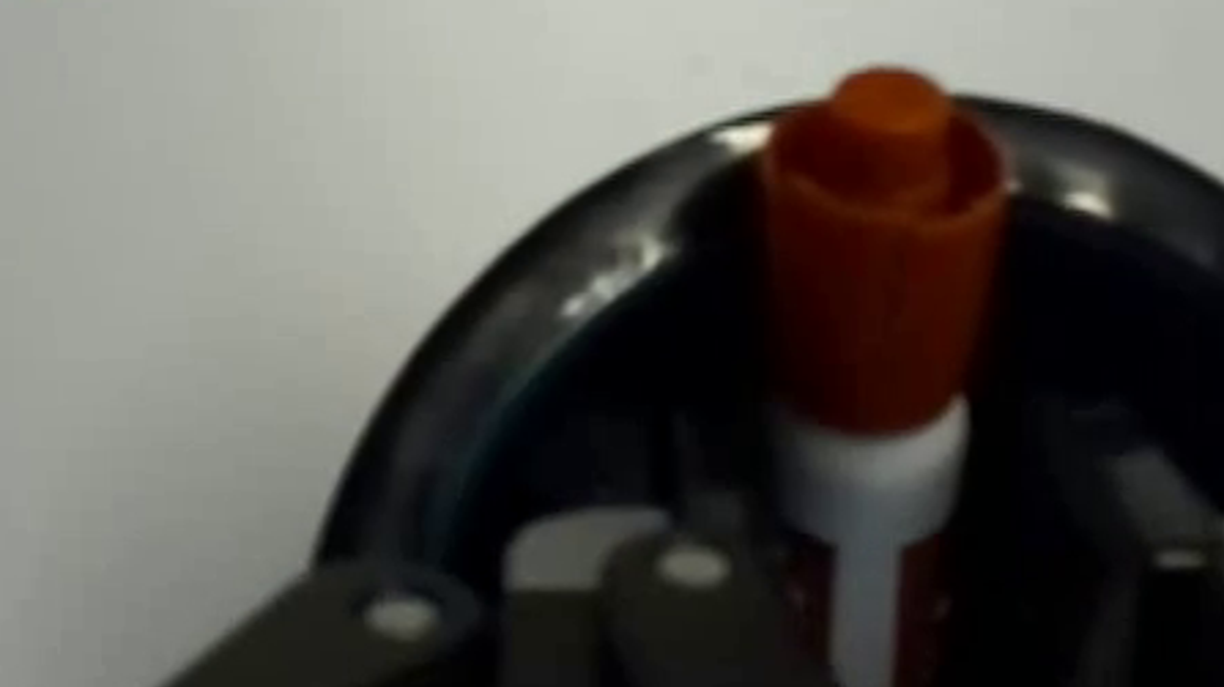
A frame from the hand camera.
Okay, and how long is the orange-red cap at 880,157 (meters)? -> 0.027 m
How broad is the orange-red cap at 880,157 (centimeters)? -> 1.7 cm
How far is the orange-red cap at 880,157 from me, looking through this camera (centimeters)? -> 14.3 cm
